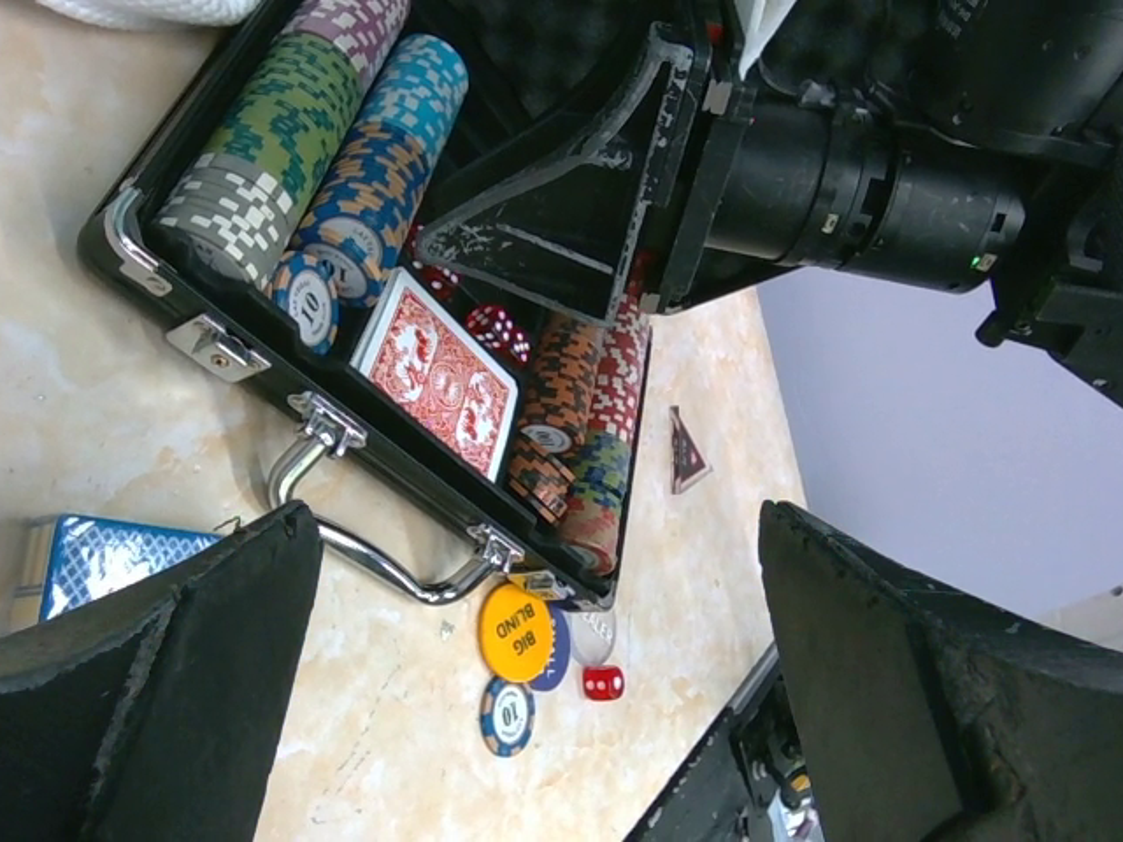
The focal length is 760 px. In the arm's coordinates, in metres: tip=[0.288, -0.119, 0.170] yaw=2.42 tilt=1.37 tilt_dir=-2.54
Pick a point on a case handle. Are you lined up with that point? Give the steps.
Case handle: at (330, 434)
Where the gripper would land, going straight down: (153, 598)
Error right in the image ≈ 0.039 m
Error up in the image ≈ 0.061 m
Image right, in the arm's axes = (cos(yaw), sin(yaw)) = (cos(2.42), sin(2.42)) = (-0.751, 0.661)
Image up, in the arm's axes = (-sin(yaw), cos(yaw)) = (-0.661, -0.751)
Move = error right × image right + error up × image up = 0.039 × (-0.751, 0.661) + 0.061 × (-0.661, -0.751) = (-0.070, -0.020) m
New position = tip + move = (0.288, -0.119) + (-0.070, -0.020) = (0.218, -0.139) m
Length of the move = √((-0.070)² + (-0.020)²) = 0.073 m
Lined up (within 0.02 m)? 0.073 ≥ 0.02, so no
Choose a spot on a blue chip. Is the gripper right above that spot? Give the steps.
Blue chip: at (553, 676)
Where the gripper would land, going straight down: (153, 598)
Error right in the image ≈ 0.222 m
Error up in the image ≈ -0.013 m
Image right, in the arm's axes = (cos(yaw), sin(yaw)) = (cos(2.42), sin(2.42)) = (-0.751, 0.661)
Image up, in the arm's axes = (-sin(yaw), cos(yaw)) = (-0.661, -0.751)
Move = error right × image right + error up × image up = 0.222 × (-0.751, 0.661) + (-0.013) × (-0.661, -0.751) = (-0.158, 0.157) m
New position = tip + move = (0.288, -0.119) + (-0.158, 0.157) = (0.130, 0.038) m
Length of the move = √((-0.158)² + 0.157²) = 0.223 m
Lined up (within 0.02 m)? 0.223 ≥ 0.02, so no
